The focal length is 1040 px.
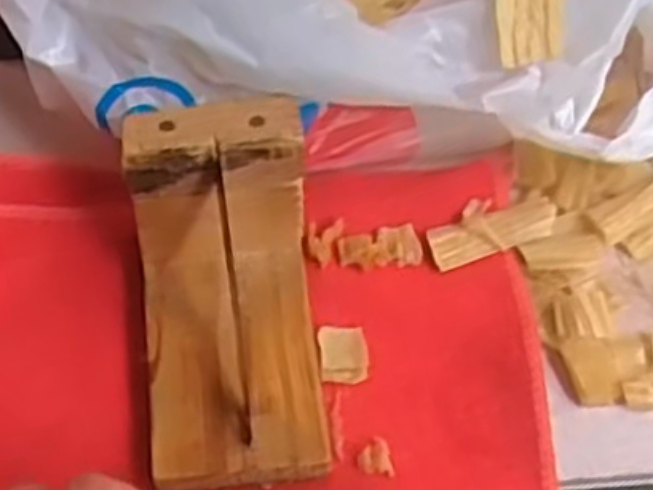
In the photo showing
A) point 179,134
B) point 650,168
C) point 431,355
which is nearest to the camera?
point 179,134

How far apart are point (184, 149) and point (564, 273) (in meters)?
0.16

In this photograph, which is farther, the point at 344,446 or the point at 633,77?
the point at 633,77

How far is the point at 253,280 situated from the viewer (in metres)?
0.38

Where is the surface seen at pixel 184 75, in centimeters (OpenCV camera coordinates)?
(-5.2, -6.2, 38.2)

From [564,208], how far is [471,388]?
89 millimetres

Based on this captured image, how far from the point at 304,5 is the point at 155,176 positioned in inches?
3.31

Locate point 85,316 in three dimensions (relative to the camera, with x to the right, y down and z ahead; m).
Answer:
(-0.091, 0.027, 0.386)

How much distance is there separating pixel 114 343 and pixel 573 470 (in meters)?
0.17

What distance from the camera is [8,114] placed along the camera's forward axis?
460 millimetres

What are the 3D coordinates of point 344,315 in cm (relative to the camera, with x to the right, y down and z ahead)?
(0.6, 2.6, 38.9)

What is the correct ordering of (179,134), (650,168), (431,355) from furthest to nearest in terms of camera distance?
(650,168)
(431,355)
(179,134)

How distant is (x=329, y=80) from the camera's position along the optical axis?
1.194ft

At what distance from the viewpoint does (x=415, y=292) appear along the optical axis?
39.7 cm

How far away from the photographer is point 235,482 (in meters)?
0.34

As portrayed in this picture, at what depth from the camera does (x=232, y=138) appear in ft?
1.12

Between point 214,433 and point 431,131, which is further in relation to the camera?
point 431,131

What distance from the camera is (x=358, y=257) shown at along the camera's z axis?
0.40m

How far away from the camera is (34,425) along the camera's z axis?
362 mm

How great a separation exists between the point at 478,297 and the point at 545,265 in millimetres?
31

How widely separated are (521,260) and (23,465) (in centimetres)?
20.1

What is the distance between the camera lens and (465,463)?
1.181 feet

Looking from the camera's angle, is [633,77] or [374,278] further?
[633,77]
